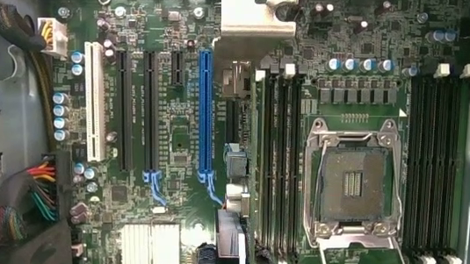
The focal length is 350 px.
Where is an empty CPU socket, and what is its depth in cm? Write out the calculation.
Location: (354, 183)
Endpoints: (355, 148), (355, 221)
Span in the image = 221 - 148 = 73 px
True span: about 5.8 cm
Depth = focal length * true span / span in the image = 350 * 5.8 / 73 = 27.8 cm
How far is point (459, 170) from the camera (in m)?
0.273
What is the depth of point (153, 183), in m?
0.254
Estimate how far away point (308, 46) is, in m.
0.262
